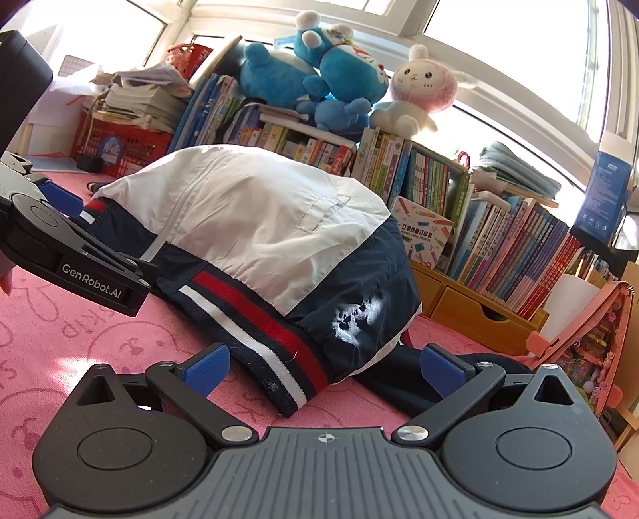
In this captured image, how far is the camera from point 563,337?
0.373 metres

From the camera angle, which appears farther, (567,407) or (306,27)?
(306,27)

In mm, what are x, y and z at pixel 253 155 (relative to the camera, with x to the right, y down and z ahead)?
(-80, -131, 304)

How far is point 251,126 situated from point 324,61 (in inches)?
7.92

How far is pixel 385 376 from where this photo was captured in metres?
0.260

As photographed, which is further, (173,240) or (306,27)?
(306,27)

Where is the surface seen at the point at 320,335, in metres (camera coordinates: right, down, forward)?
(-0.004, 0.042, 0.204)

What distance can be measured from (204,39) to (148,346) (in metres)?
0.992

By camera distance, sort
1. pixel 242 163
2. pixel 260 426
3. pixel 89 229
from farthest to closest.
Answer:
pixel 242 163 > pixel 89 229 > pixel 260 426

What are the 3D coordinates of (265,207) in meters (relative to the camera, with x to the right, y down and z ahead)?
(-0.054, -0.061, 0.261)

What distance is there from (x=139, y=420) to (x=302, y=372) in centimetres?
14.6

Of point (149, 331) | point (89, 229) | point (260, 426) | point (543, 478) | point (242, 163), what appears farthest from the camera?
point (242, 163)

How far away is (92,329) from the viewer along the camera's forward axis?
16.4 cm

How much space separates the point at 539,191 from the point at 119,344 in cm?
74.7

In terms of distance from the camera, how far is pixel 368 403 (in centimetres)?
23.8

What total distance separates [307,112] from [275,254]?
43.4cm

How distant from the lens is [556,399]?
0.210ft

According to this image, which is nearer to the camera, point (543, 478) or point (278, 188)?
point (543, 478)

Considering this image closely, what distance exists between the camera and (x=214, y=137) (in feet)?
1.744

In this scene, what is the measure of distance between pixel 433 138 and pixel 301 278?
0.498 meters

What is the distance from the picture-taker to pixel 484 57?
556 millimetres

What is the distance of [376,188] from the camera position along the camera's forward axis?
57.2 centimetres

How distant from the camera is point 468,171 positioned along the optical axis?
0.539 m
